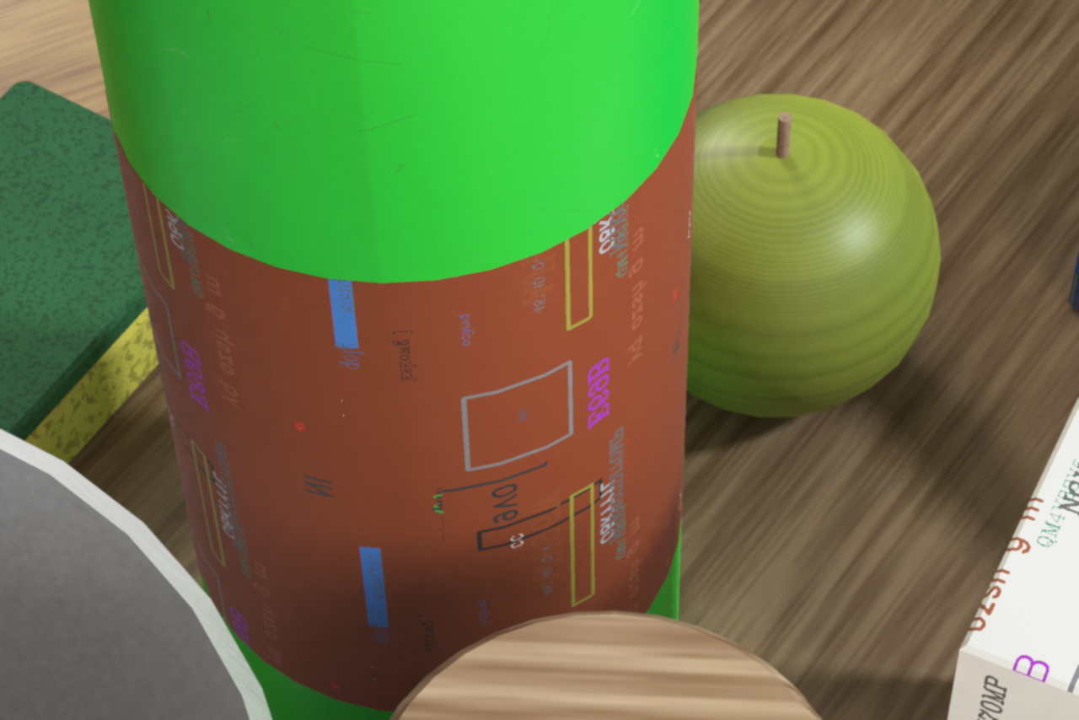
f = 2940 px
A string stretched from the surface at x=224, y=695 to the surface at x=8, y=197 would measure 0.196 metres.
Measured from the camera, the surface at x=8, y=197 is 0.595 metres away.
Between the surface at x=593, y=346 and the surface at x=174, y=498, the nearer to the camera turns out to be the surface at x=593, y=346.
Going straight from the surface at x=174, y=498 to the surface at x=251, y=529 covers 0.108 metres.
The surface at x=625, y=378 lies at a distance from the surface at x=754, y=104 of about 0.128 metres.
